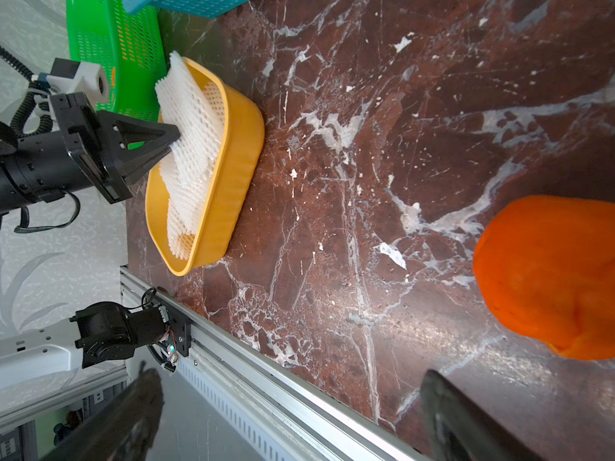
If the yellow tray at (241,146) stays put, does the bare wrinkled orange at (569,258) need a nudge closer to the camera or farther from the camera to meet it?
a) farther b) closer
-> a
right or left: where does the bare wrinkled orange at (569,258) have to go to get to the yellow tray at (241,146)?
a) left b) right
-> a
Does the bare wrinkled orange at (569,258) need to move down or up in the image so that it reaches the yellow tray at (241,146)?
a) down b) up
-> b
